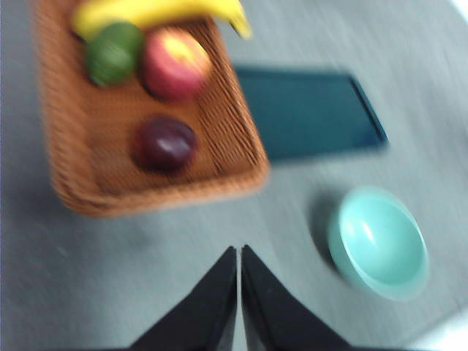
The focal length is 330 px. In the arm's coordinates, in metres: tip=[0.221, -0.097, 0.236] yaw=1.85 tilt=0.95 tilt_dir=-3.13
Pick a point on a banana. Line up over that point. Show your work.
Banana: pixel (157, 12)
Spot straight below the gripper: (157, 327)
Offset right in the picture ≈ -0.050 m
Offset up in the picture ≈ 0.321 m
Picture right, in the arm's axes = (cos(yaw), sin(yaw)) = (cos(1.85), sin(1.85)) = (-0.276, 0.961)
Picture up, in the arm's axes = (-sin(yaw), cos(yaw)) = (-0.961, -0.276)
Move = offset right · picture right + offset up · picture up = -0.050 · (-0.276, 0.961) + 0.321 · (-0.961, -0.276) = (-0.295, -0.137) m
Target = tip + move = (0.221, -0.097) + (-0.295, -0.137) = (-0.074, -0.234) m
Distance to move = √((-0.295)² + (-0.137)²) = 0.325 m
Lined up before moving (within 0.02 m)? 0.325 ≥ 0.02, so no
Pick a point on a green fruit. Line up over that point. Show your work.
Green fruit: pixel (114, 53)
Spot straight below the gripper: (157, 327)
Offset right in the picture ≈ -0.083 m
Offset up in the picture ≈ 0.243 m
Picture right, in the arm's axes = (cos(yaw), sin(yaw)) = (cos(1.85), sin(1.85)) = (-0.276, 0.961)
Picture up, in the arm's axes = (-sin(yaw), cos(yaw)) = (-0.961, -0.276)
Move = offset right · picture right + offset up · picture up = -0.083 · (-0.276, 0.961) + 0.243 · (-0.961, -0.276) = (-0.211, -0.147) m
Target = tip + move = (0.221, -0.097) + (-0.211, -0.147) = (0.010, -0.244) m
Distance to move = √((-0.211)² + (-0.147)²) = 0.257 m
Lined up before moving (within 0.02 m)? 0.257 ≥ 0.02, so no
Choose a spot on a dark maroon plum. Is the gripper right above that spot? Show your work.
Dark maroon plum: pixel (166, 145)
Spot straight below the gripper: (157, 327)
Offset right in the picture ≈ -0.020 m (measured parallel to the ground, though from here the point appears right of the landing spot)
Offset up in the picture ≈ 0.146 m
Picture right, in the arm's axes = (cos(yaw), sin(yaw)) = (cos(1.85), sin(1.85)) = (-0.276, 0.961)
Picture up, in the arm's axes = (-sin(yaw), cos(yaw)) = (-0.961, -0.276)
Move = offset right · picture right + offset up · picture up = -0.020 · (-0.276, 0.961) + 0.146 · (-0.961, -0.276) = (-0.135, -0.060) m
Target = tip + move = (0.221, -0.097) + (-0.135, -0.060) = (0.086, -0.157) m
Distance to move = √((-0.135)² + (-0.060)²) = 0.148 m
Lined up (within 0.02 m)? 0.148 ≥ 0.02, so no
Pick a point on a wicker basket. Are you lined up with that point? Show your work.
Wicker basket: pixel (241, 140)
Spot straight below the gripper: (157, 327)
Offset right in the picture ≈ 0.060 m
Offset up in the picture ≈ 0.183 m
Picture right, in the arm's axes = (cos(yaw), sin(yaw)) = (cos(1.85), sin(1.85)) = (-0.276, 0.961)
Picture up, in the arm's axes = (-sin(yaw), cos(yaw)) = (-0.961, -0.276)
Move = offset right · picture right + offset up · picture up = 0.060 · (-0.276, 0.961) + 0.183 · (-0.961, -0.276) = (-0.192, 0.007) m
Target = tip + move = (0.221, -0.097) + (-0.192, 0.007) = (0.029, -0.090) m
Distance to move = √((-0.192)² + 0.007²) = 0.192 m
Lined up (within 0.02 m)? 0.192 ≥ 0.02, so no
